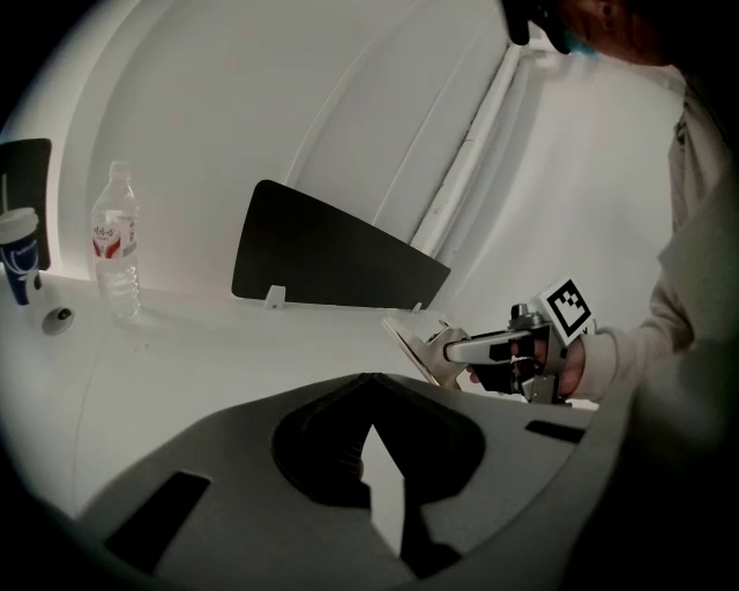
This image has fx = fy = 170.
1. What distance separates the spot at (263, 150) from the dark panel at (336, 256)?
around 29.7 centimetres
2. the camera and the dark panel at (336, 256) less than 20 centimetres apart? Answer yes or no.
no
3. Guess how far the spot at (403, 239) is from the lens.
around 69.0 centimetres
